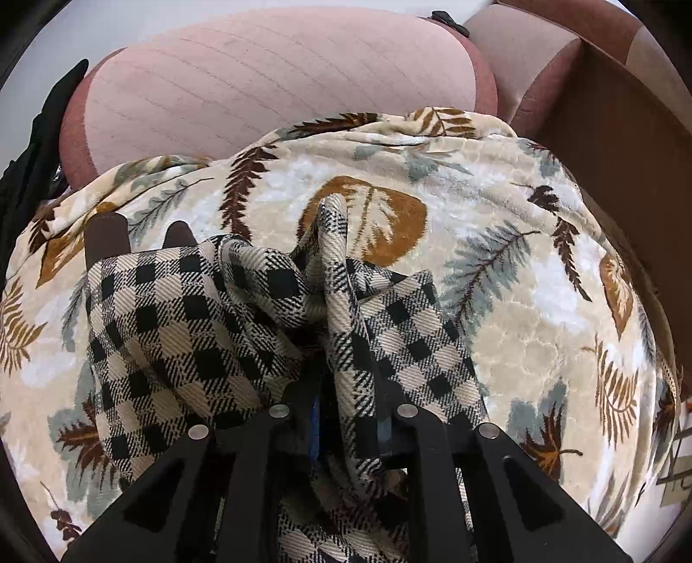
distance from pixel (484, 373) to pixel (341, 329)?
[a] 6.6 in
[b] 4.2 in
a
distance from pixel (465, 179) to pixel (396, 201)?
[a] 2.6 in
[b] 4.1 in
b
distance from pixel (491, 173) to pixel (539, 322)?
[a] 12.8 in
[b] 8.9 in
b
Does the camera see pixel (491, 173) from a shorter distance than pixel (396, 201)?
[a] Yes
[b] No
b
Is pixel (484, 373) nearer the camera than pixel (465, 179), or is it the reverse?
[a] pixel (465, 179)
[b] pixel (484, 373)
b
Need depth of pixel (341, 329) from the camera.
[a] 5.7 in
[b] 3.5 in
[c] 2.1 in
[d] 9.3 in
b
